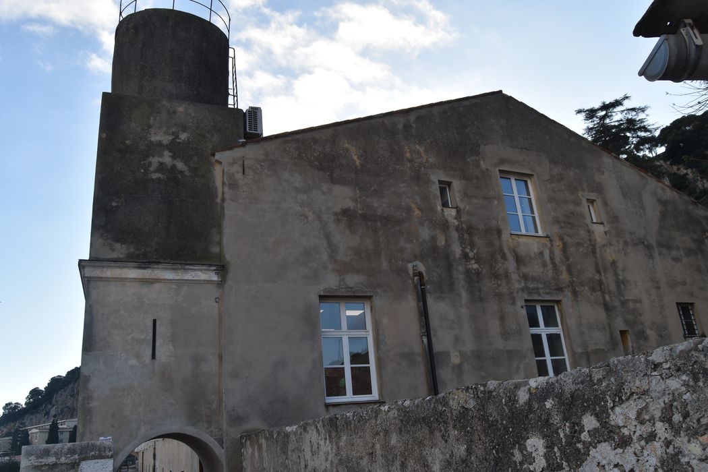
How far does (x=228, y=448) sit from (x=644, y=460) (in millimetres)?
7206

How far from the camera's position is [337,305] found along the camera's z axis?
10469 mm

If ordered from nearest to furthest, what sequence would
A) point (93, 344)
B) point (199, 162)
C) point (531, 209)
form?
point (93, 344)
point (199, 162)
point (531, 209)

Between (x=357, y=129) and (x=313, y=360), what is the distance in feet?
15.3

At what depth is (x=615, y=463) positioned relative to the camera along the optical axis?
2.78 m

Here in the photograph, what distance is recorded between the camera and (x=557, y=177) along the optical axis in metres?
13.6

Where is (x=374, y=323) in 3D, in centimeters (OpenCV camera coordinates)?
(36, 153, 1040)

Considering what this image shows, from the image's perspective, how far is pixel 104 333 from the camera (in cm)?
885

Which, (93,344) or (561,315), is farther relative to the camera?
(561,315)

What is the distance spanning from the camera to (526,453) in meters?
3.30

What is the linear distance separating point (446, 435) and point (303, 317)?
6087 mm

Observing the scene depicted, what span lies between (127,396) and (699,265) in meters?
13.2

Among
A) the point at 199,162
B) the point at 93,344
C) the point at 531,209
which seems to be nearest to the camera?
the point at 93,344

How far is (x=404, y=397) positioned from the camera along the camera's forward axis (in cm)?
1040

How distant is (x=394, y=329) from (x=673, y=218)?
8.62m

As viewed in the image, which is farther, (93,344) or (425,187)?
(425,187)

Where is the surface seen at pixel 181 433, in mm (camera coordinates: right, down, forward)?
(-2560, 2930, 8805)

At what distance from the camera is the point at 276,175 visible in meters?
10.7

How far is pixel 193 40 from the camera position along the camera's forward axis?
1273cm

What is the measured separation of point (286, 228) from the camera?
34.1 feet

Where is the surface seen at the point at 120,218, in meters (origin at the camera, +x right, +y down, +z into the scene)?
(-3.80, -0.28, 9.67)

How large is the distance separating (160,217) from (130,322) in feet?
6.05

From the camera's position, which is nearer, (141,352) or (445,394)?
(445,394)
